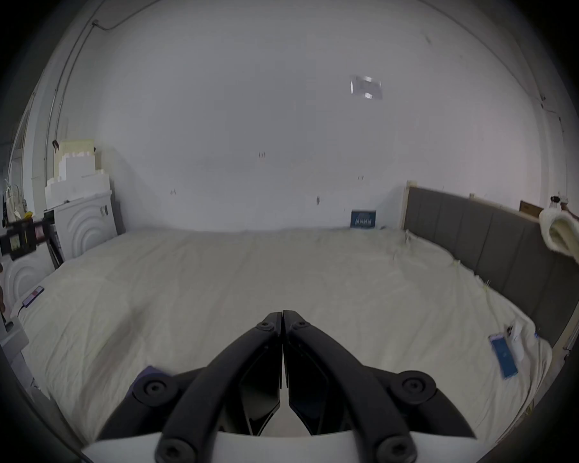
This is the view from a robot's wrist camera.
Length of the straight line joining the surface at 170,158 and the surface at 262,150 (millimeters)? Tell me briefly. distance from the surface at 170,158 to the surface at 262,150 is roughly 649 millimeters
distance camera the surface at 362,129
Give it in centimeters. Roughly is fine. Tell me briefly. Relative to the camera, the surface at 362,129 sits at a depth of 96 centimeters.
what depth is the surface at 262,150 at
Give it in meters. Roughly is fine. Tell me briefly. The surface at 262,150 lies at roughly 1.01 meters from the camera.
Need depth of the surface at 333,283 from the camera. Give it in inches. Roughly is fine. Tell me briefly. Relative to the camera, the surface at 333,283 sits at a depth of 21 inches.
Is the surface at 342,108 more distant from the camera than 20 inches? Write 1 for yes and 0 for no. 1
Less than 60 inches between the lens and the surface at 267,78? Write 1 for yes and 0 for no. 1
